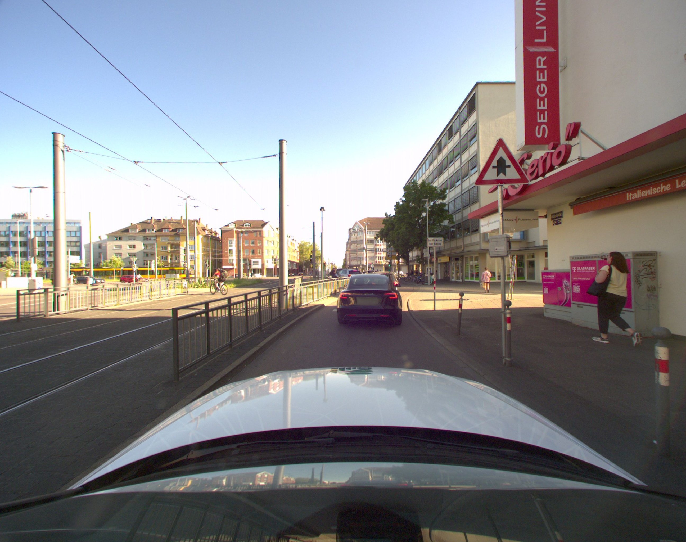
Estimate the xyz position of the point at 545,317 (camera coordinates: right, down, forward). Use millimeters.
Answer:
(5676, 1376, 7370)

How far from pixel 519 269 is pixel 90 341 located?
1238 inches

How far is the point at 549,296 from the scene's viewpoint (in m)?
7.46

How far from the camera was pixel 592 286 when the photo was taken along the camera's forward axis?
193 inches

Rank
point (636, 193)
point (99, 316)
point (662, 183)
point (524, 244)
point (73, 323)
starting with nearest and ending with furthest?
1. point (662, 183)
2. point (636, 193)
3. point (73, 323)
4. point (99, 316)
5. point (524, 244)

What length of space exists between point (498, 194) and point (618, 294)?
10.3 feet

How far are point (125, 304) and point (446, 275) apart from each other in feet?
111

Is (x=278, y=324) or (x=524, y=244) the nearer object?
(x=278, y=324)

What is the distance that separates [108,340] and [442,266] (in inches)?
1408

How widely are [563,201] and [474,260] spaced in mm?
20764

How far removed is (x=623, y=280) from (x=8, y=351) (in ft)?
38.0

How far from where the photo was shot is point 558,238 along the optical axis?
7566 mm

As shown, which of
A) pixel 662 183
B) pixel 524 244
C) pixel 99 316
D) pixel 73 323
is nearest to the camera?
pixel 662 183

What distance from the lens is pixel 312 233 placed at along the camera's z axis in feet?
85.7

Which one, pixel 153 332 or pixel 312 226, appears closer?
pixel 153 332

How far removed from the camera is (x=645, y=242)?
17.7ft

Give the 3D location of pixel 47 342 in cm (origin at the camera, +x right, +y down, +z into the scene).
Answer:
(-625, 150, 535)

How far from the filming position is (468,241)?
2806 cm

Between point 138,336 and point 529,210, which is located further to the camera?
point 529,210

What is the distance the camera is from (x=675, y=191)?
16.1ft

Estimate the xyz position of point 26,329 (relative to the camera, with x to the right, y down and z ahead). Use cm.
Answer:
(-854, 158, 681)

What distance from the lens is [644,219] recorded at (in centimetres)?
540

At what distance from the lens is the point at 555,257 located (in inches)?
303
